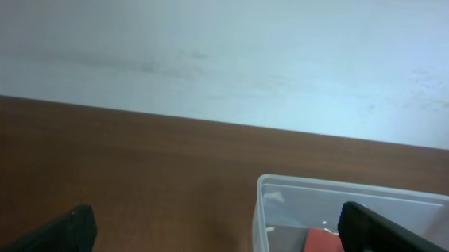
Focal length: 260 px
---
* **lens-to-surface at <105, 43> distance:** 588 millimeters.
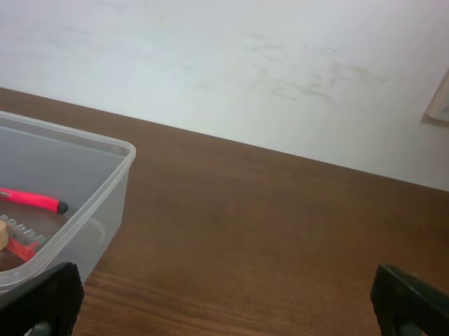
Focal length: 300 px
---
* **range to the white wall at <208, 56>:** 563 millimeters.
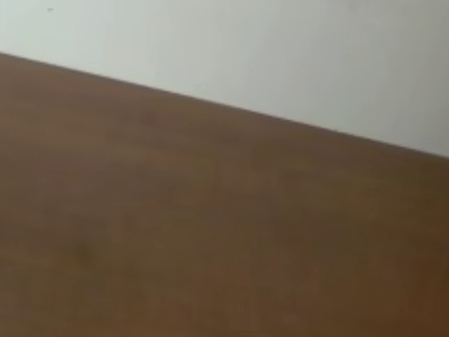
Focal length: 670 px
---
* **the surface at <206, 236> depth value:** 449 millimeters.
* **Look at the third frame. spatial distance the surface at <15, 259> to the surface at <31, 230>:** 30 millimeters.
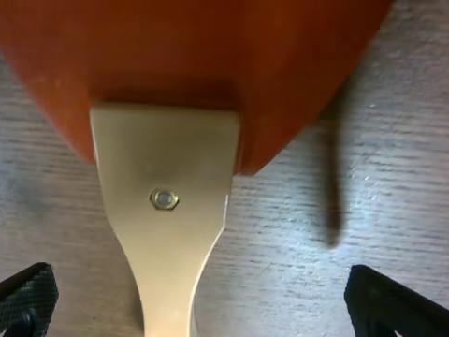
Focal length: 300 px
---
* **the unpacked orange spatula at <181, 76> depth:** 66 millimeters.
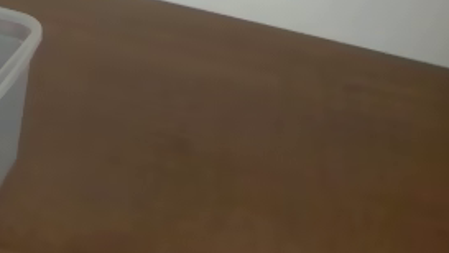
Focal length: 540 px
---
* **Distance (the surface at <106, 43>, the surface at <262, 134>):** 180 millimeters.
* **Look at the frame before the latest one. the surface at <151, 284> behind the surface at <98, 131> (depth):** 26 millimeters.
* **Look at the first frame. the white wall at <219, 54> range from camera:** 599 millimeters.
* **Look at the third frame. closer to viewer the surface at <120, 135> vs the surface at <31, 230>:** The surface at <31, 230>.
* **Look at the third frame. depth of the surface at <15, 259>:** 371 millimeters.
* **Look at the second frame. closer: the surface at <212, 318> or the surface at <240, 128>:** The surface at <212, 318>.
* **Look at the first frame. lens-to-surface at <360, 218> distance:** 83 millimeters.
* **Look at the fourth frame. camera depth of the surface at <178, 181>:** 75 millimeters.
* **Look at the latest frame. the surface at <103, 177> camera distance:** 362 millimeters.
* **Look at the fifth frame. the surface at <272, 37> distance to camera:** 606 millimeters.
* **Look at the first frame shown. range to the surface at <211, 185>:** 487 millimeters.
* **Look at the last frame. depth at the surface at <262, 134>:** 446 millimeters.
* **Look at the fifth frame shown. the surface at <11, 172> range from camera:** 344 millimeters.
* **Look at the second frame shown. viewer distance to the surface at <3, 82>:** 627 millimeters.
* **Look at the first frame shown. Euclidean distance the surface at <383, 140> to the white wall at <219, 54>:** 514 millimeters.
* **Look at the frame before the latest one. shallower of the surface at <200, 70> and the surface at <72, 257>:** The surface at <200, 70>.
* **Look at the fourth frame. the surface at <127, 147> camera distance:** 70 millimeters.
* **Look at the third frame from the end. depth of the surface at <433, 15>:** 614 millimeters.
